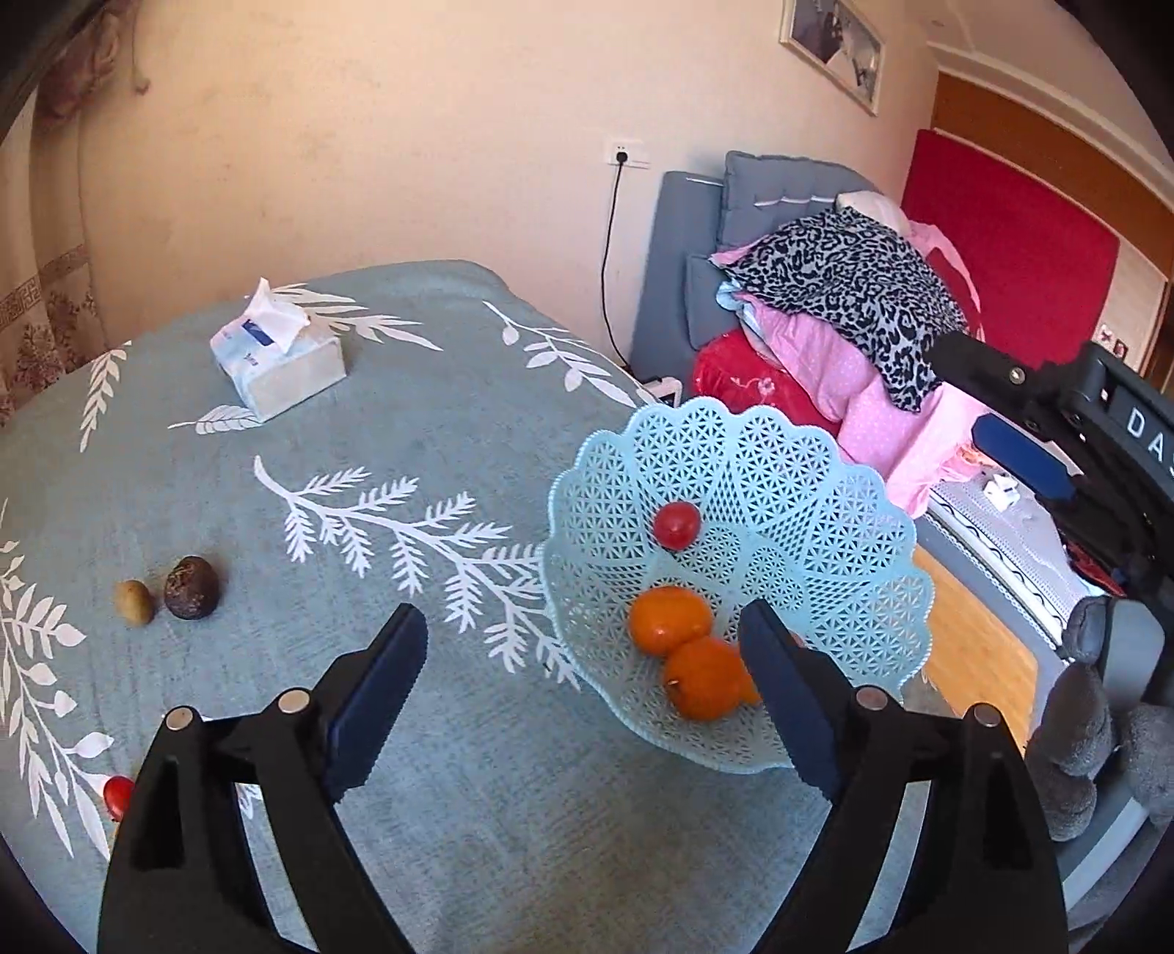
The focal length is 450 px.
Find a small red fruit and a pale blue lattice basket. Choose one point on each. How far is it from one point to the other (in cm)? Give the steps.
Small red fruit: pixel (679, 521), depth ≈ 25.3 cm
Pale blue lattice basket: pixel (800, 528), depth ≈ 27.2 cm
Difference in the image plane ≈ 8.9 cm
Depth difference = 27.2 − 25.3 = 1.9 cm
Total distance = √(difference in the image plane² + depth difference²) = √(8.9² + 1.9²) = 9.1 cm
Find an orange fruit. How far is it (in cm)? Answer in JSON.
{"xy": [666, 617], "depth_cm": 20.6}
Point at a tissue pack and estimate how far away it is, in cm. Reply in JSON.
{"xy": [279, 359], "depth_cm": 28.6}
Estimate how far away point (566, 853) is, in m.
0.14
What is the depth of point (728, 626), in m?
0.23
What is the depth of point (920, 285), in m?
1.01
